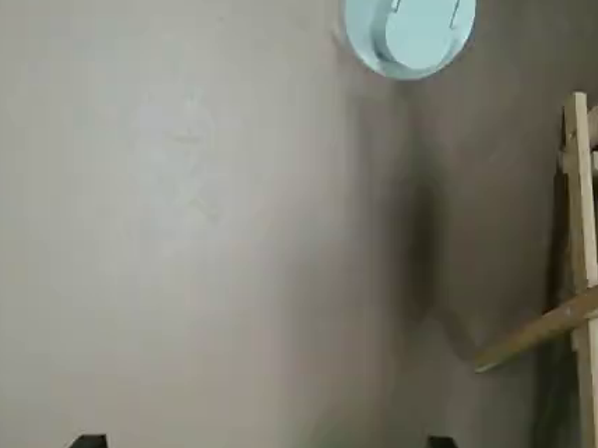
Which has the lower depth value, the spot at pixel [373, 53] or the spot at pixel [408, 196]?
the spot at pixel [373, 53]
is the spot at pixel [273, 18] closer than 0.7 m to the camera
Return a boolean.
true
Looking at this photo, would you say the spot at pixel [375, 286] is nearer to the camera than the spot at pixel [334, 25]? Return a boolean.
false
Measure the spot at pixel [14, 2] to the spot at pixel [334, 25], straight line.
0.267 m
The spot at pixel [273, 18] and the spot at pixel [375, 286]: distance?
0.274 m
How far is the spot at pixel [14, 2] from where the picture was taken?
0.464 m
